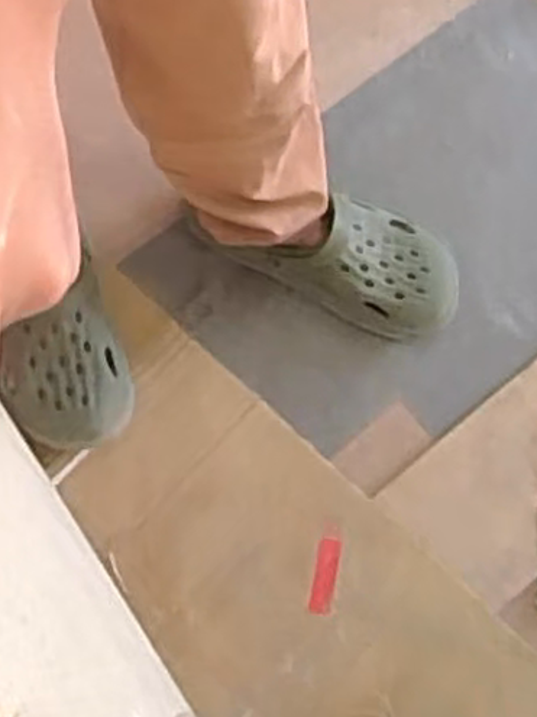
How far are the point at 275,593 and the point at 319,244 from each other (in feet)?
1.03

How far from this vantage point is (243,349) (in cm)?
102.3

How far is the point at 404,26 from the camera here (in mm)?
1150

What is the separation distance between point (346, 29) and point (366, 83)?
78 millimetres

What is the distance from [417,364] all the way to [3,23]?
2.633ft

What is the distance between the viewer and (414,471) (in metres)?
0.98

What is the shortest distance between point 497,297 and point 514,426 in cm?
13.6

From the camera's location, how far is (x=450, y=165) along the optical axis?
1.10 meters

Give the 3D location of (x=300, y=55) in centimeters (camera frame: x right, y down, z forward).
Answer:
(2.4, -23.0, 77.9)

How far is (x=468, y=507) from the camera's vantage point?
971 mm

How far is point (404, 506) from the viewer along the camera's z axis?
38.37 inches

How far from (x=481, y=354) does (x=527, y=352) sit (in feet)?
0.15

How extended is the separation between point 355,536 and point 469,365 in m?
0.20

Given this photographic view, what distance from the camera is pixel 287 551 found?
3.183 feet

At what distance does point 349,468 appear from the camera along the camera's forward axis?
3.242 feet

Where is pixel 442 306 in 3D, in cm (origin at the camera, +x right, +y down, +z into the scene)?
(16.8, -5.1, 101.8)

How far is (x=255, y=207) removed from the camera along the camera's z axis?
3.037ft

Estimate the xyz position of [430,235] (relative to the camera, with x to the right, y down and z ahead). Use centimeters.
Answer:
(16.2, -12.3, 104.0)
